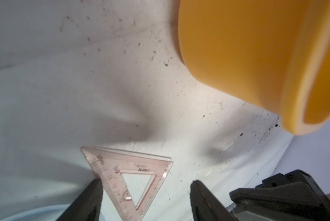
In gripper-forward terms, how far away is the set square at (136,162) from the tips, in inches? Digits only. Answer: 0.7
